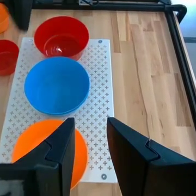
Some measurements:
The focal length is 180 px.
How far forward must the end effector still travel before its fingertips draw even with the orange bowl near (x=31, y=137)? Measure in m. 0.162 meters in the pointing direction.
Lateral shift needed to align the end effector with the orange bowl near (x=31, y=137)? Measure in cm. 9.1 centimeters to the left.
